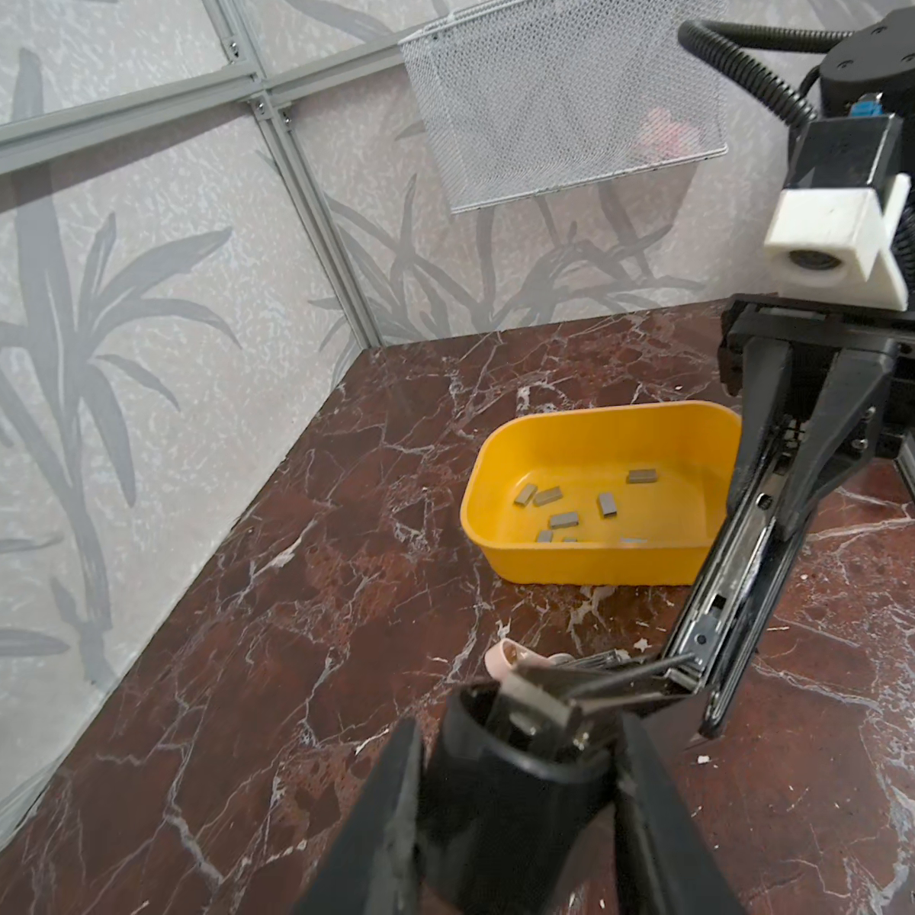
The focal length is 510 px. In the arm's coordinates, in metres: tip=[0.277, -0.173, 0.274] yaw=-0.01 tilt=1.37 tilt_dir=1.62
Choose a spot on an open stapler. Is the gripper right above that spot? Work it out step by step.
Open stapler: at (736, 555)
Going straight down, the gripper lands at: (519, 752)
Error right in the image ≈ 0.069 m
Error up in the image ≈ 0.101 m
Image right, in the arm's axes = (cos(yaw), sin(yaw)) = (cos(-0.01), sin(-0.01)) = (1.000, -0.010)
Image up, in the arm's axes = (-sin(yaw), cos(yaw)) = (0.010, 1.000)
Move = error right · image right + error up · image up = 0.069 · (1.000, -0.010) + 0.101 · (0.010, 1.000) = (0.070, 0.100) m
Target = tip + move = (0.277, -0.173) + (0.070, 0.100) = (0.347, -0.073) m
Distance to move = √(0.070² + 0.100²) = 0.122 m
Lined up (within 0.02 m)? 0.122 ≥ 0.02, so no
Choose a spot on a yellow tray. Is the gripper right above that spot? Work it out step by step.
Yellow tray: at (585, 566)
Going straight down, the gripper lands at: (519, 752)
Error right in the image ≈ -0.010 m, ignoring height (the point only appears right of the landing spot because of the viewpoint)
Error up in the image ≈ 0.225 m
Image right, in the arm's axes = (cos(yaw), sin(yaw)) = (cos(-0.01), sin(-0.01)) = (1.000, -0.010)
Image up, in the arm's axes = (-sin(yaw), cos(yaw)) = (0.010, 1.000)
Move = error right · image right + error up · image up = -0.010 · (1.000, -0.010) + 0.225 · (0.010, 1.000) = (-0.008, 0.225) m
Target = tip + move = (0.277, -0.173) + (-0.008, 0.225) = (0.269, 0.052) m
Distance to move = √((-0.008)² + 0.225²) = 0.225 m
Lined up (within 0.02 m)? 0.225 ≥ 0.02, so no
